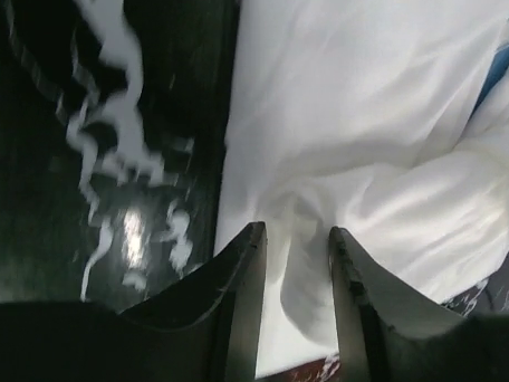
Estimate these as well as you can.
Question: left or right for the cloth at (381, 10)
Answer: I'd say right.

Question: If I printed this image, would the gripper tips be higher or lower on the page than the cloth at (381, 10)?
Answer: In the image, the gripper tips appear lower than the cloth at (381, 10).

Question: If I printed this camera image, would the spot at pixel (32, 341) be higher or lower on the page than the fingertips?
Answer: The spot at pixel (32, 341) is lower in the camera image.

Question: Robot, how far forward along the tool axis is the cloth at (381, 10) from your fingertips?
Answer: 5 cm more.

